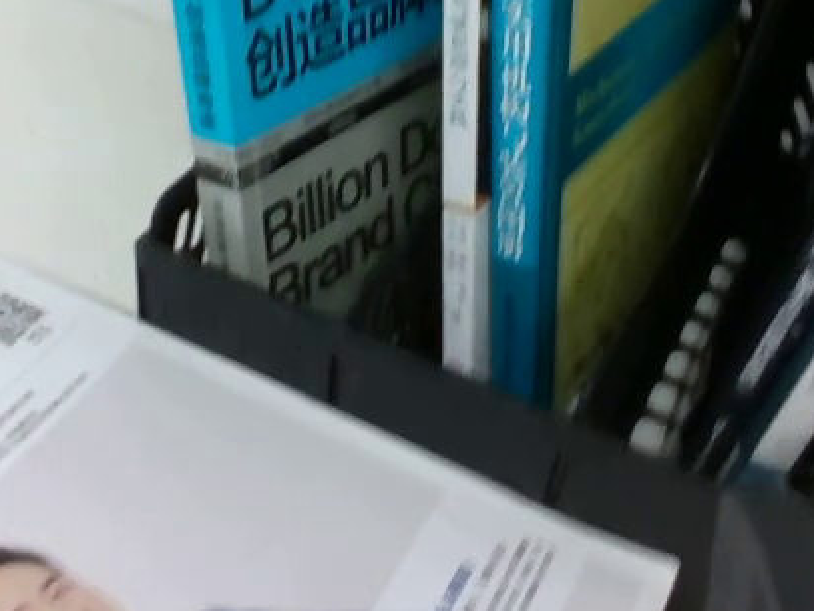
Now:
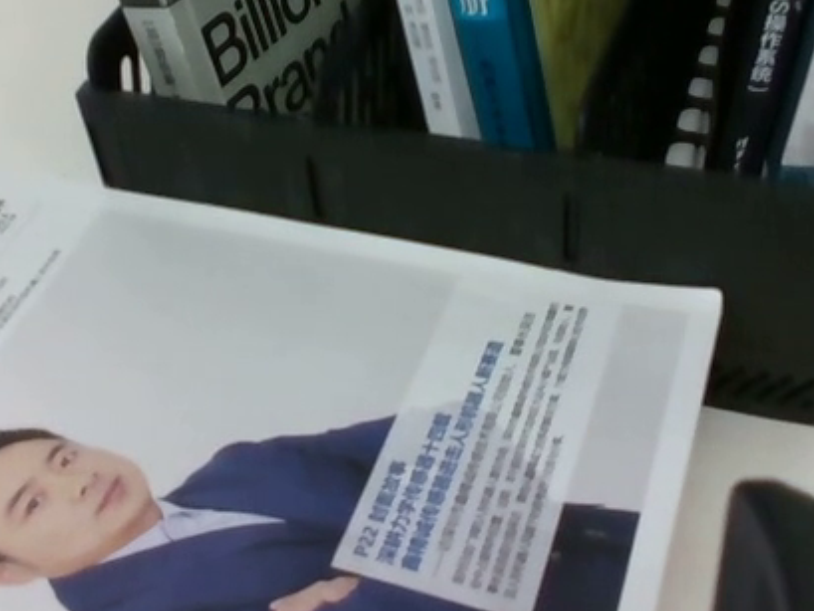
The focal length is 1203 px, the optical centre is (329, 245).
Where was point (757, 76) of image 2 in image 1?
[745, 378]
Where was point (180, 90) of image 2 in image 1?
[229, 259]
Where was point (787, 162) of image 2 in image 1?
[756, 458]
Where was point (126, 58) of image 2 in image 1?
[186, 211]
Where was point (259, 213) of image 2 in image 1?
[276, 385]
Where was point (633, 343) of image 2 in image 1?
[588, 599]
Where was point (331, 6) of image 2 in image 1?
[379, 200]
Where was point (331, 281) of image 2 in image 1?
[329, 469]
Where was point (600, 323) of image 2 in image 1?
[563, 571]
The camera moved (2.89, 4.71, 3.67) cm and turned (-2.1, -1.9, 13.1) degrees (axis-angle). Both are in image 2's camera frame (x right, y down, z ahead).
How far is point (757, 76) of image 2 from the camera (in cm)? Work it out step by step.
Same point in image 1: (745, 378)
Lens distortion: small
Corrected for the turn = (745, 378) rotated by (2.1, 1.9, -13.1) degrees = (804, 232)
Disparity in y = 232 - 76 = 156 px
Pixels from centre = 232 - 245 = -13 px
Depth = (focal length * move down - pixels from centre * move ahead) / disparity = (1203 * 4.71 - (-13) * 3.67) / 156 = (5666.13 - (-47.71)) / 156 = 5713.84 / 156 = 36.6 cm
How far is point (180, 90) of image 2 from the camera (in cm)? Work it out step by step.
Same point in image 1: (229, 259)
Lens distortion: small
Corrected for the turn = (229, 259) rotated by (2.1, 1.9, -13.1) degrees = (269, 233)
Disparity in y = 233 - 90 = 143 px
Pixels from centre = 233 - 245 = -12 px
Depth = (focal length * move down - pixels from centre * move ahead) / disparity = (1203 * 4.71 - (-12) * 3.67) / 143 = (5666.13 - (-44.04)) / 143 = 5710.17 / 143 = 39.9 cm
